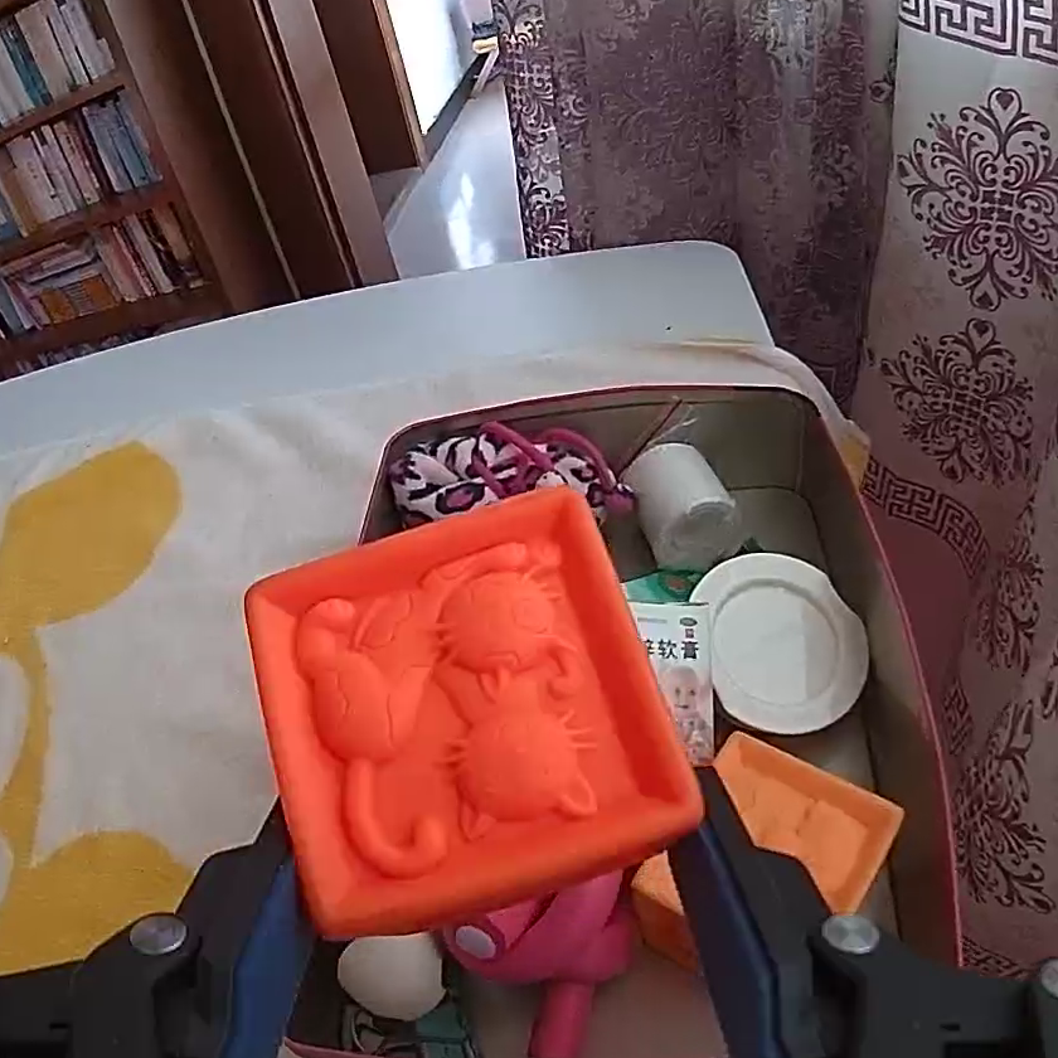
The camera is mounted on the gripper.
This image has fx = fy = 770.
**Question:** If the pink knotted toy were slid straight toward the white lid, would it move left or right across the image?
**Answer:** right

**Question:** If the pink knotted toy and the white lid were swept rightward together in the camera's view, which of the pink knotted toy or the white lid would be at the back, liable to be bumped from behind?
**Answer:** the pink knotted toy

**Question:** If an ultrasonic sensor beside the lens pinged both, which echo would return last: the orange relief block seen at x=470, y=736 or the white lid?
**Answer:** the white lid

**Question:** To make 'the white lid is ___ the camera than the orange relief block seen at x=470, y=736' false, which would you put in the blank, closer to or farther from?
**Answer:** closer to

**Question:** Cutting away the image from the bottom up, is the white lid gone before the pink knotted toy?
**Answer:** no

